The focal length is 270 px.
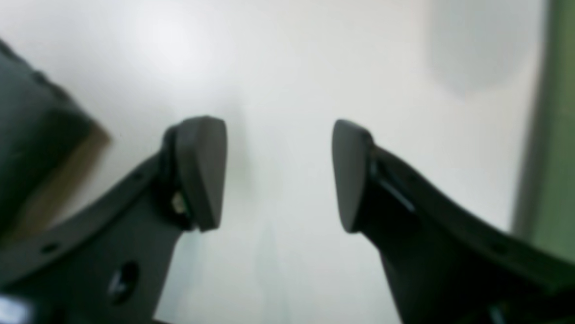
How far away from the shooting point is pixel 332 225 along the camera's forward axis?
0.698 feet

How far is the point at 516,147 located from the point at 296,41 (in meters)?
0.188

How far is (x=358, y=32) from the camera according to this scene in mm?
222

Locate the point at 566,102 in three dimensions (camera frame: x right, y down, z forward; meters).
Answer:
(0.205, -0.043, 0.200)

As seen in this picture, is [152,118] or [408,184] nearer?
[408,184]

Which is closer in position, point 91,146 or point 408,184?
point 408,184

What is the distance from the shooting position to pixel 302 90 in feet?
0.731

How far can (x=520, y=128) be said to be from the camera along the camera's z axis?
0.204 metres

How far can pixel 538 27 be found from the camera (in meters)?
0.208

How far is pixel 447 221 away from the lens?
61mm

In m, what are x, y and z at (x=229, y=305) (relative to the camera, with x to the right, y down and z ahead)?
(-0.047, 0.115, 0.216)

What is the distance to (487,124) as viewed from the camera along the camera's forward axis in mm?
206

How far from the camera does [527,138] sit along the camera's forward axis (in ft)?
0.666

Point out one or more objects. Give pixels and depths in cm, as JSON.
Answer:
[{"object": "t-shirt", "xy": [8, 141], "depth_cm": 21.6}]

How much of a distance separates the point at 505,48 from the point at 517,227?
134 mm

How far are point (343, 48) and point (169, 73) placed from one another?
0.154 metres

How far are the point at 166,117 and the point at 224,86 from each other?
0.192 feet
